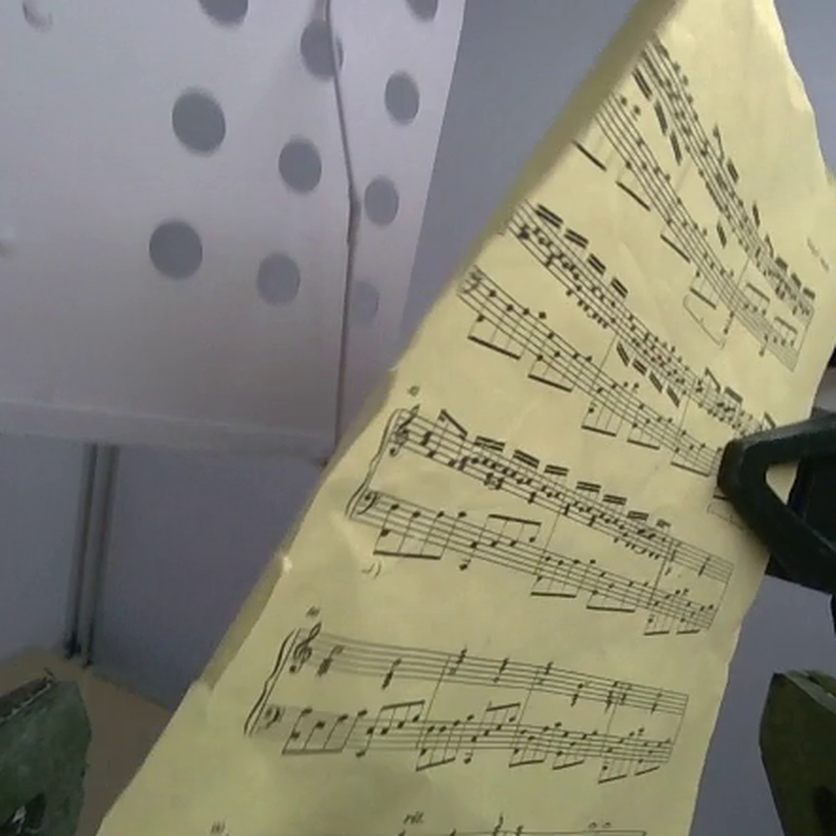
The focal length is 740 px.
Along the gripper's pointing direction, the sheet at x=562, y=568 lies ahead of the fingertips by 0.086 metres.
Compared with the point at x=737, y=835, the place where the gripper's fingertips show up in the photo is higher.
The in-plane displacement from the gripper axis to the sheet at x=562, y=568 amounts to 0.036 metres right and 0.035 metres down.
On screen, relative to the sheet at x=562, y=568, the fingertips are lower.
